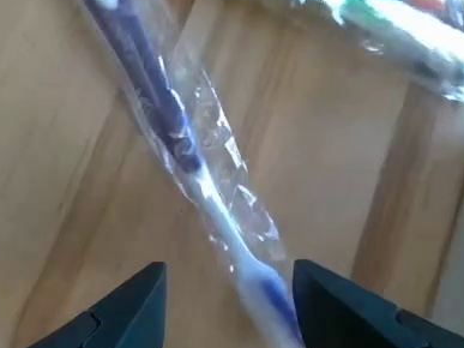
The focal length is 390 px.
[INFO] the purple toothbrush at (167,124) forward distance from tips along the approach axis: 0.03 meters.
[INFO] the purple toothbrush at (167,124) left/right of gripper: Left.
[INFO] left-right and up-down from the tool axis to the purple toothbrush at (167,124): 0.02 meters left; 0.04 meters up.
